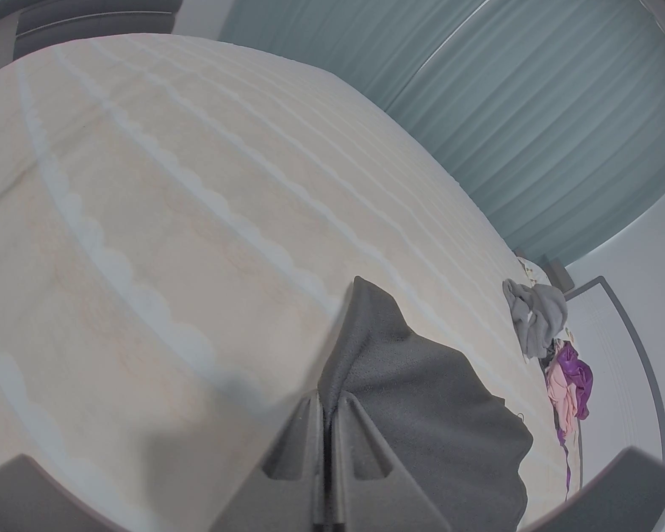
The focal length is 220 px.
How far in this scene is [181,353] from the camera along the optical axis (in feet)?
0.266

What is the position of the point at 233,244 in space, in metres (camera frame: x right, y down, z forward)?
(-0.061, -0.014, 0.128)

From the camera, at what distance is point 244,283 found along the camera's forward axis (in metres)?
0.119

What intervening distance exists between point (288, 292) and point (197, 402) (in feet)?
0.254

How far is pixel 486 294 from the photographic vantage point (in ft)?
1.151

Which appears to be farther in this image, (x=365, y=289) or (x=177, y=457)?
(x=365, y=289)

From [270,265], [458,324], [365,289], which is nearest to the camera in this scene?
[270,265]

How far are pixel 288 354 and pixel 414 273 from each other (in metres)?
0.166

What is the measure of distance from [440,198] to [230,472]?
599 millimetres

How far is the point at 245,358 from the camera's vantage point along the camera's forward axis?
0.097 metres

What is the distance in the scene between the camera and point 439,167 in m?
0.931

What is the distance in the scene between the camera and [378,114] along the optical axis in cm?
81.3

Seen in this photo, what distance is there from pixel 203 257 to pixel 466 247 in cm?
46.1

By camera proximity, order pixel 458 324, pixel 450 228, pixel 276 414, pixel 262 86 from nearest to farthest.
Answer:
pixel 276 414 < pixel 458 324 < pixel 262 86 < pixel 450 228

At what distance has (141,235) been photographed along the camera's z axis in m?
0.097

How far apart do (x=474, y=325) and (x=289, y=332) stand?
0.258 meters

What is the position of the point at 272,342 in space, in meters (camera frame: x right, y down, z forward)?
(-0.032, 0.040, 0.109)

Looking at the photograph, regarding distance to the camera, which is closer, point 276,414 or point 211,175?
point 276,414

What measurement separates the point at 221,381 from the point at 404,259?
0.666 ft

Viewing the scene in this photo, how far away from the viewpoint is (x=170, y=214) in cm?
11.3

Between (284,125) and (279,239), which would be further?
(284,125)

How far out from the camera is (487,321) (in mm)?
290

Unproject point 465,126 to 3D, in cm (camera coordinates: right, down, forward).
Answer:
(80.0, -86.0, 109.1)
